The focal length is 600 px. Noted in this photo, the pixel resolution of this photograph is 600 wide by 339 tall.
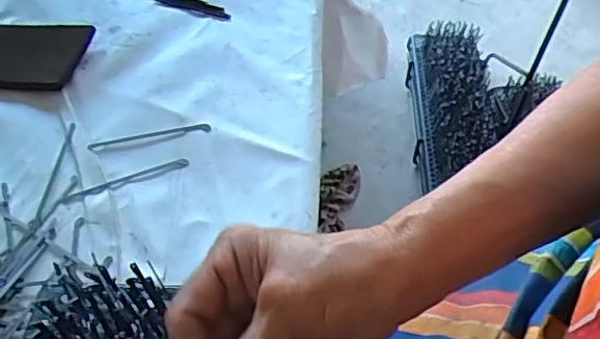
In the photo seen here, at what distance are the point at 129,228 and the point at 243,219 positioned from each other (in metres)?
0.095

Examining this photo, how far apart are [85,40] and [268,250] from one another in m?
0.438

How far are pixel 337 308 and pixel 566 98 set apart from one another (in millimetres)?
167

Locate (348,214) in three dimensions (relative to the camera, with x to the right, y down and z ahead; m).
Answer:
(0.092, 0.086, 1.131)

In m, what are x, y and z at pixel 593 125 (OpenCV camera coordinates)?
(0.147, -0.022, 0.299)

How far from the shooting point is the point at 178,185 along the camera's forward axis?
52.2cm

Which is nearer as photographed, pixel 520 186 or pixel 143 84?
pixel 520 186

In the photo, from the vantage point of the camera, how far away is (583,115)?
1.000 ft

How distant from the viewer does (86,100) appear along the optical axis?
0.585 meters

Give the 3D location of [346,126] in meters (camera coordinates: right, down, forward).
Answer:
(0.099, -0.092, 1.280)

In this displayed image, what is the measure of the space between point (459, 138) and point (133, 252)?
75.1 cm

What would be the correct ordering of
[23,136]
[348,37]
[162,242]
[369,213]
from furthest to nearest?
[369,213]
[348,37]
[23,136]
[162,242]

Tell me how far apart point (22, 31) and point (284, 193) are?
35.8cm

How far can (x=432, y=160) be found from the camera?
1116mm

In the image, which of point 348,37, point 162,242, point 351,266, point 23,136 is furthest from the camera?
point 348,37

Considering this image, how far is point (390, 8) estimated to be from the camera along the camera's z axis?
62.46 inches

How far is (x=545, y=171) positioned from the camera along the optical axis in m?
0.294

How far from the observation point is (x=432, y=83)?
1.220 meters

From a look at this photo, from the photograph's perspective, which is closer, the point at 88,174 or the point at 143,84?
the point at 88,174

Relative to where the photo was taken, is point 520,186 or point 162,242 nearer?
point 520,186

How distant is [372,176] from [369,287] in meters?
0.940

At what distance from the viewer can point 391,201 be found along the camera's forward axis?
3.779 feet

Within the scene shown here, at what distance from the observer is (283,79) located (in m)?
0.595
